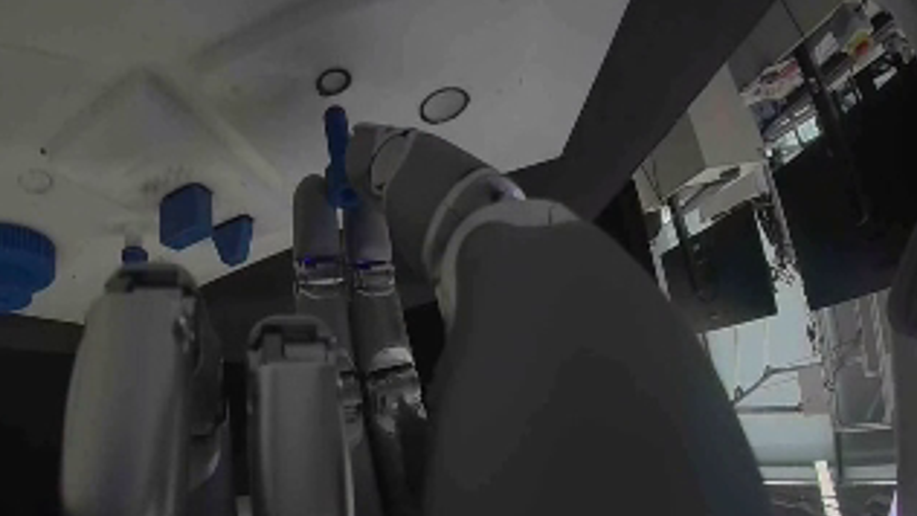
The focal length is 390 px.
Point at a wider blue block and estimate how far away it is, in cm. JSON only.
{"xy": [187, 221], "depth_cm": 14.1}
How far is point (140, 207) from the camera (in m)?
0.138
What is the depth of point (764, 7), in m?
0.149
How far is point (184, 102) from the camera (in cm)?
10.8
